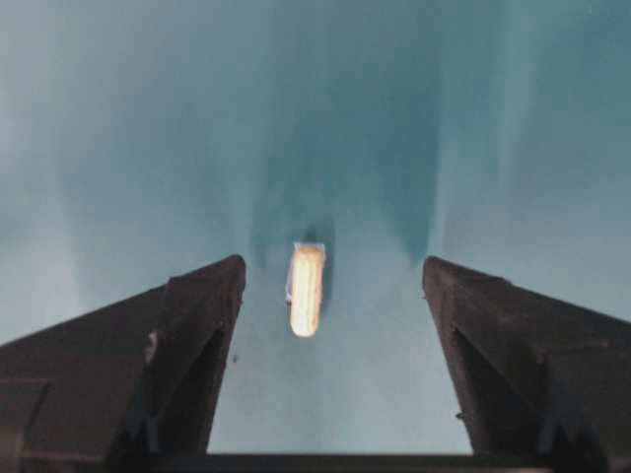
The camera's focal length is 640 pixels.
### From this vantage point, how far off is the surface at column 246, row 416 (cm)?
Roughly 17.1 cm

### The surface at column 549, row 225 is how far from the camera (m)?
Roughly 0.150 m

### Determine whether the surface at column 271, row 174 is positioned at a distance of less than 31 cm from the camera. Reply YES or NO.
YES

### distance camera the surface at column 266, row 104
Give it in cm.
Roughly 14.4 cm

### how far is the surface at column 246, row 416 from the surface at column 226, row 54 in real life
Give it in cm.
Roughly 9.3 cm

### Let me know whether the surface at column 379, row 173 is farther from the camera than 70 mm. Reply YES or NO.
YES

